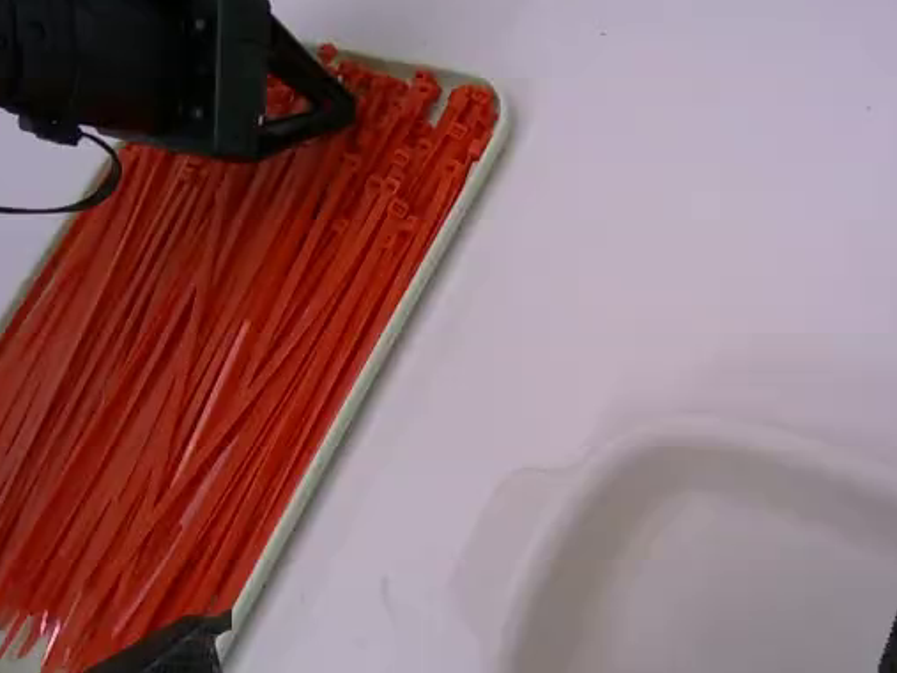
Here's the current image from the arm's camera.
The white bin seen at (728,448) closer than 20 cm to the fingertips?
[A] Yes [B] No
[A]
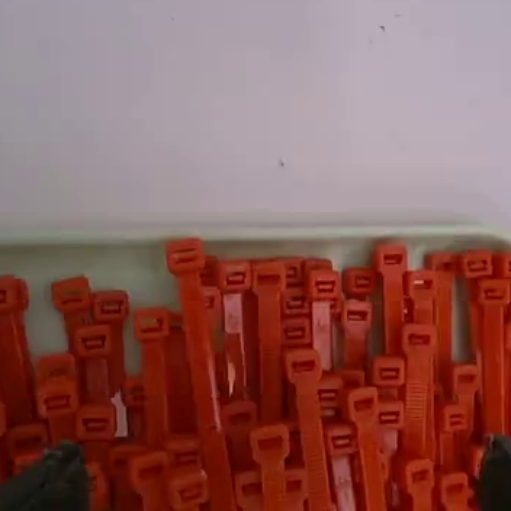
The pale-rimmed tray seen at (23,251) closer than 19 cm to the fingertips?
[A] Yes [B] No
[A]
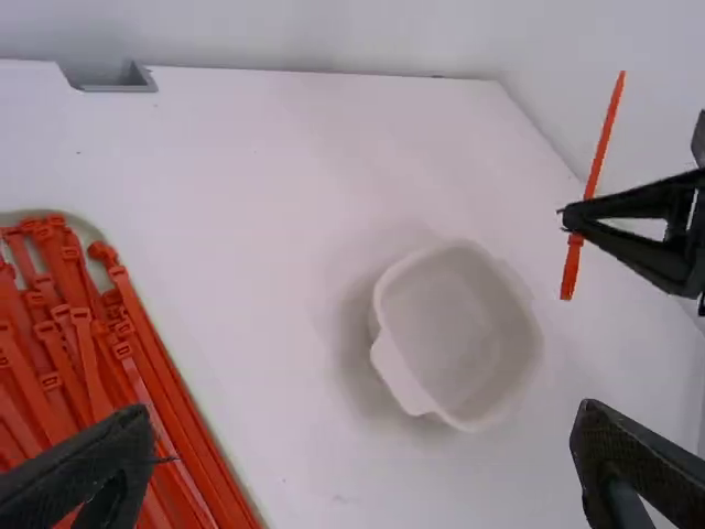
The white bowl seen at (388,355) closer than 12 cm to the fingertips?
[A] No [B] Yes
[A]
